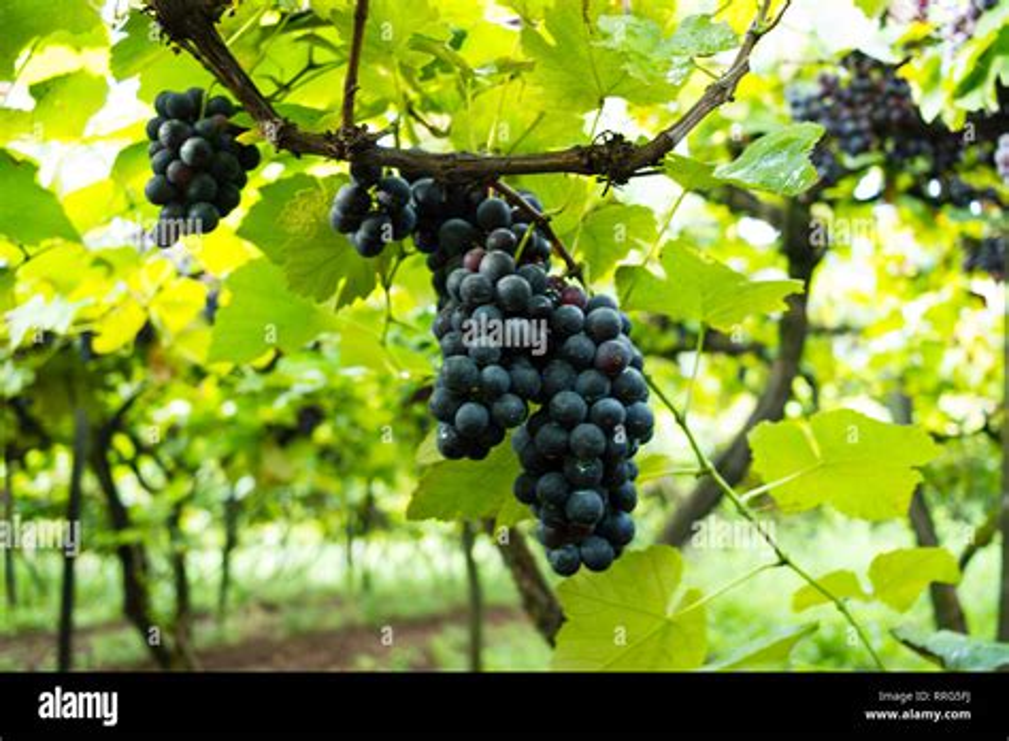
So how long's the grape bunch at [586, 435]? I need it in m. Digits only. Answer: 0.138
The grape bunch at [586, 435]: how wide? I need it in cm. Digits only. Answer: 6.6
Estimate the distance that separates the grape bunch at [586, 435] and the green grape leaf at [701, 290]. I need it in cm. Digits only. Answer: 19.5
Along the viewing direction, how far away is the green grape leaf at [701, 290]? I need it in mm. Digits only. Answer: 986
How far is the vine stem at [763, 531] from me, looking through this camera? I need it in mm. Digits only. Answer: 936
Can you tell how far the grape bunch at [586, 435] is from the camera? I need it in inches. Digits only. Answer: 32.4
